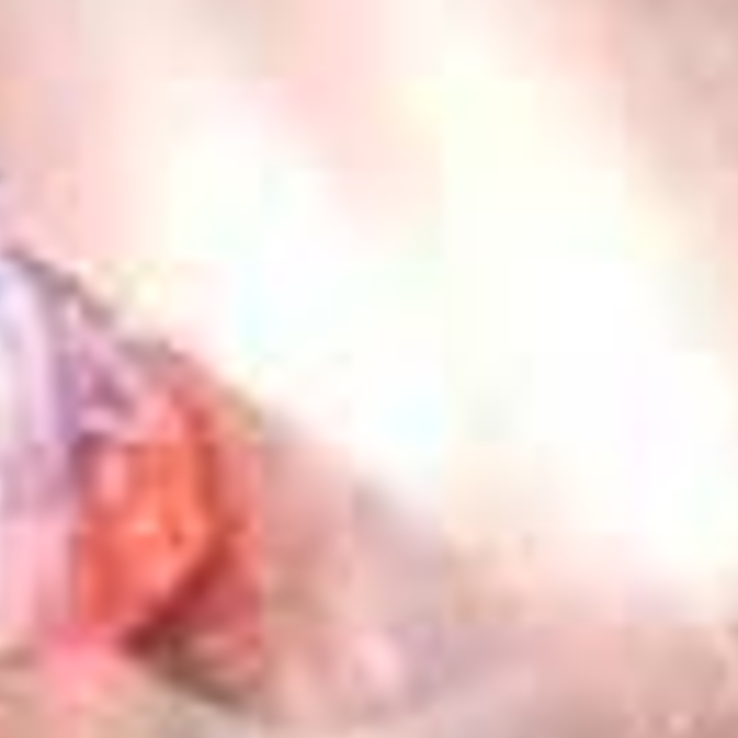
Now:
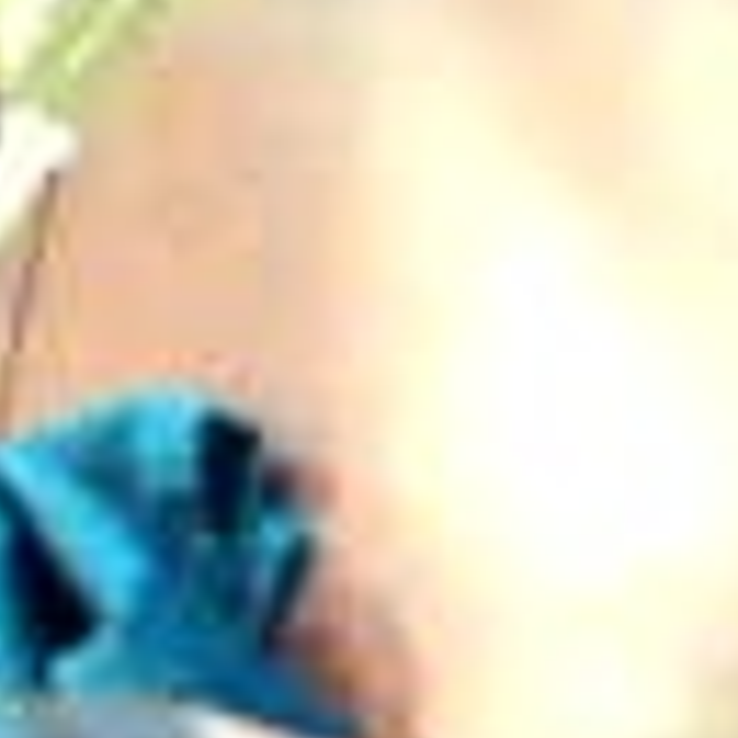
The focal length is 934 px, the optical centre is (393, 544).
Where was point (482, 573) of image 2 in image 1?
[27, 134]
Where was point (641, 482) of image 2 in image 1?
[103, 72]
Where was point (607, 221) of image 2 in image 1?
out of view
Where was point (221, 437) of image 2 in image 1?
out of view
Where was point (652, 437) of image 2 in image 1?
[111, 52]
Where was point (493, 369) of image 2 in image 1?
[45, 49]
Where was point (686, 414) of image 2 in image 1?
[128, 39]
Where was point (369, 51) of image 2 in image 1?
out of view
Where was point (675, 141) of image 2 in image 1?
out of view
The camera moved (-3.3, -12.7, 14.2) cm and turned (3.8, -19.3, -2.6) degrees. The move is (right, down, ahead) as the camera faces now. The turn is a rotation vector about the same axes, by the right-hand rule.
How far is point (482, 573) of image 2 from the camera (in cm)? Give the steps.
In image 1: (27, 134)
Lens distortion: too large to triangulate
Depth by eye: about 16.9 cm
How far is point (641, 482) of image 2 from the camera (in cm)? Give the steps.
In image 1: (103, 72)
Lens distortion: too large to triangulate
Depth by eye: about 15.1 cm
